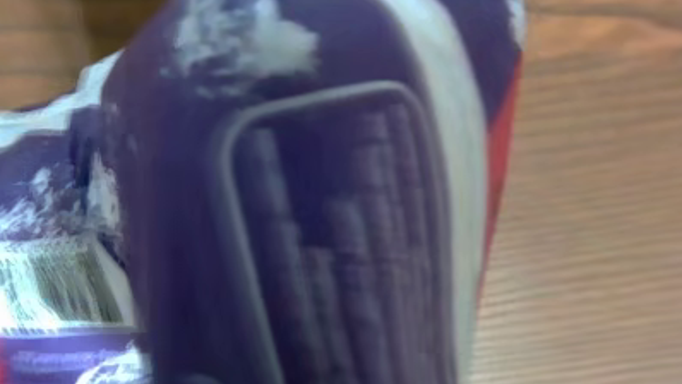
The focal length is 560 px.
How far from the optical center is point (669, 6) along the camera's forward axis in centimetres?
20.3

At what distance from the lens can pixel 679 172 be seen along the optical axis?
223 mm

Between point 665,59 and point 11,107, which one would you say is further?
point 665,59

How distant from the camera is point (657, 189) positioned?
8.80 inches

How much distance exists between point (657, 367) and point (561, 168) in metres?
0.104

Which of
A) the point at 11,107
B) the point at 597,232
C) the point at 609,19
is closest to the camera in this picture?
the point at 11,107

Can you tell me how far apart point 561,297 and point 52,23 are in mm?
216

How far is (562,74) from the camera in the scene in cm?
20.5

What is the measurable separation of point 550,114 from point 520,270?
62mm

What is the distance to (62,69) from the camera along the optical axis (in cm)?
17.9

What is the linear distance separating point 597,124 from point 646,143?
2.2 cm

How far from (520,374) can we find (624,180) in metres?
0.089

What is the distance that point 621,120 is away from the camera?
8.39 inches

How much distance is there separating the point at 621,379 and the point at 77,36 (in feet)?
0.836

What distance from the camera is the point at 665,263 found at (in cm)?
23.4

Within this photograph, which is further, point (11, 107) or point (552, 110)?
point (552, 110)

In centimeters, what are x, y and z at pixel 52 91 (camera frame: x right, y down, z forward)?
(-9.8, -3.4, 18.1)

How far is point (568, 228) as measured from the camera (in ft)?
0.733

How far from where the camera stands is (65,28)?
0.175 meters

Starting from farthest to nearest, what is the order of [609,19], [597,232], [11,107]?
1. [597,232]
2. [609,19]
3. [11,107]

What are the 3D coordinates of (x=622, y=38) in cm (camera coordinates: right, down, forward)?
(10.0, -5.5, 20.4)

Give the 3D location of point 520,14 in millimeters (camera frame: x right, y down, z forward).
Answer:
(61, -61, 194)

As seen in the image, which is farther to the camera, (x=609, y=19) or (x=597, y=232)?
(x=597, y=232)
